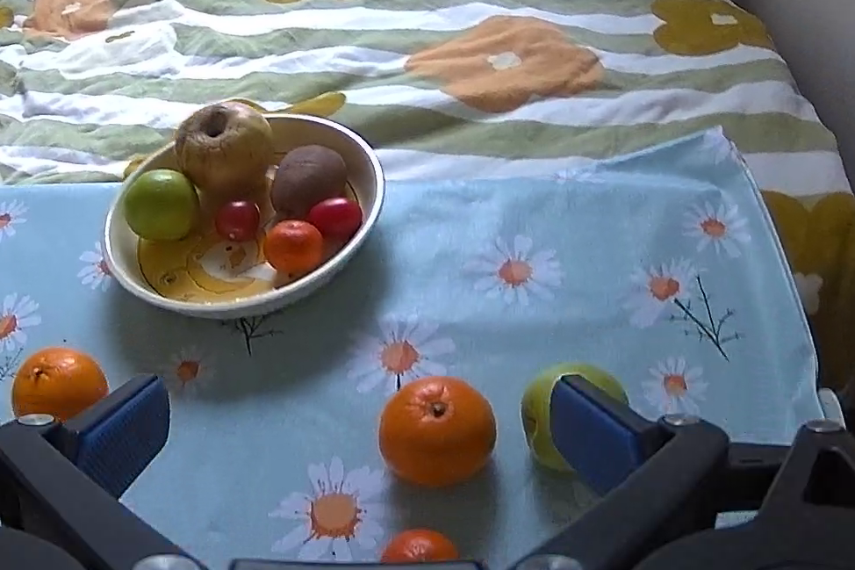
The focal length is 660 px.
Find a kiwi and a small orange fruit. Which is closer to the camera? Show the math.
Kiwi: pixel (311, 172), depth ≈ 44.5 cm
Small orange fruit: pixel (437, 430), depth ≈ 29.4 cm
Depths: 29.4 < 44.5
Closer: small orange fruit
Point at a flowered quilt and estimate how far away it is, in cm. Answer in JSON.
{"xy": [471, 54], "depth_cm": 95.6}
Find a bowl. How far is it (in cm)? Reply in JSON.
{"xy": [218, 279], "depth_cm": 42.9}
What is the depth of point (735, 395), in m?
0.319
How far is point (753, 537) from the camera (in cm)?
5.6
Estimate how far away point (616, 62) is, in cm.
89.7
